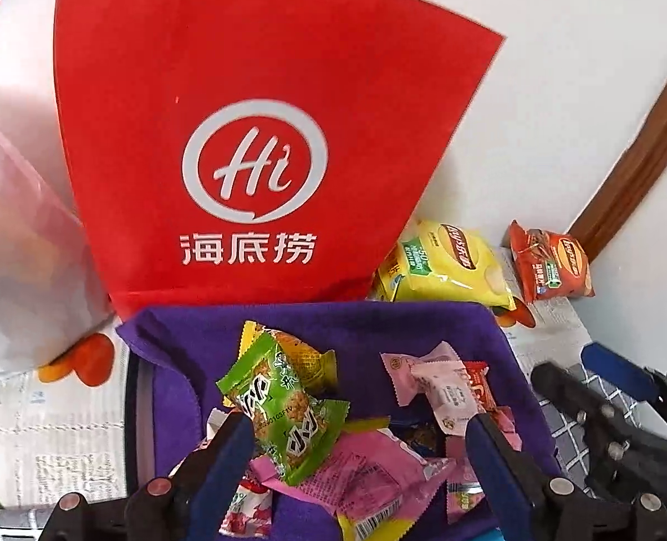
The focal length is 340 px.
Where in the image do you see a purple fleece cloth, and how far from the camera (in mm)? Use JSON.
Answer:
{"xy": [310, 325], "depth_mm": 284}

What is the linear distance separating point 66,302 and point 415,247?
32.6 cm

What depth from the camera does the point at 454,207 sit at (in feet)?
1.415

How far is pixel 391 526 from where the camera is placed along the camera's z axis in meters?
0.150

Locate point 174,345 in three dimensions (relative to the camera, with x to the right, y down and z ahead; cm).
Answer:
(-12.6, 5.4, 24.3)

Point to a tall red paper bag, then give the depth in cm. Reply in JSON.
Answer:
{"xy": [232, 125], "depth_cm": 16.6}

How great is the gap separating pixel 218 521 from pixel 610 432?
147 mm

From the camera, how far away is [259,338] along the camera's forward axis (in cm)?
19.2

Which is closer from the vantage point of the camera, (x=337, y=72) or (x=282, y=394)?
(x=337, y=72)

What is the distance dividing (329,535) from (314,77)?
0.917 feet

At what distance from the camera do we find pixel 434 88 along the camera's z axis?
166 mm

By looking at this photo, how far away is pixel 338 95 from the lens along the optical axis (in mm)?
164

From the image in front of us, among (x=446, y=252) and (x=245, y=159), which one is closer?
(x=245, y=159)

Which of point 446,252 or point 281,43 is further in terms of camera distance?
point 446,252

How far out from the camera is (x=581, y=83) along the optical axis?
1.008 ft

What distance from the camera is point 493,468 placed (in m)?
0.075

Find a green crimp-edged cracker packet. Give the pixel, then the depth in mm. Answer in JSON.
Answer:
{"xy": [283, 415], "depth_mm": 179}

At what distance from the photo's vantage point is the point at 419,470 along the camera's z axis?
172 mm

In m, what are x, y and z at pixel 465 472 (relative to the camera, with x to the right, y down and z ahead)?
(0.095, 0.143, 0.201)

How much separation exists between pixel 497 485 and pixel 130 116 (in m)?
0.215
